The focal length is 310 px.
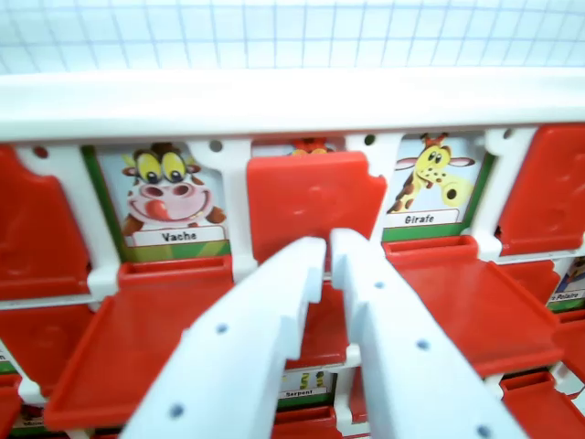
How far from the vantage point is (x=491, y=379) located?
0.13 metres

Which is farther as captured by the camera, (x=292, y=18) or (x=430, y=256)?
(x=430, y=256)

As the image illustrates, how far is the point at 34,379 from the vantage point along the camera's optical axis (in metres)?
0.09

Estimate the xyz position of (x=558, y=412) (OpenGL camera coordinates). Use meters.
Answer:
(0.106, -0.082, -0.123)

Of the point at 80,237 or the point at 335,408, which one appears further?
the point at 335,408

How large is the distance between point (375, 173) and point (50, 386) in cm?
10.5

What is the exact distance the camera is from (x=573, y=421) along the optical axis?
0.391 ft

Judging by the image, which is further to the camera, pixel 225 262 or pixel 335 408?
pixel 335 408

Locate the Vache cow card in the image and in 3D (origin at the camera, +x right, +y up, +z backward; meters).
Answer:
(174, 197), at (-0.027, 0.002, -0.072)

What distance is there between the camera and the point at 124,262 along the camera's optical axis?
7.5 cm

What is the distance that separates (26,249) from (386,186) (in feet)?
0.25

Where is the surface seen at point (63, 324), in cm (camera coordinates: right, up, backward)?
(-5.6, -2.9, -7.8)

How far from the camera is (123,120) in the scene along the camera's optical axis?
5.4 cm

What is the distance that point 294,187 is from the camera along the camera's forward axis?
67 mm

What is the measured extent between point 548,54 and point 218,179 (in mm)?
73

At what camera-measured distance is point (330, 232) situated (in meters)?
0.07

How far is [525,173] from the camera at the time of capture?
7.5 cm

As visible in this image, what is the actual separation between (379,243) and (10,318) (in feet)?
0.30
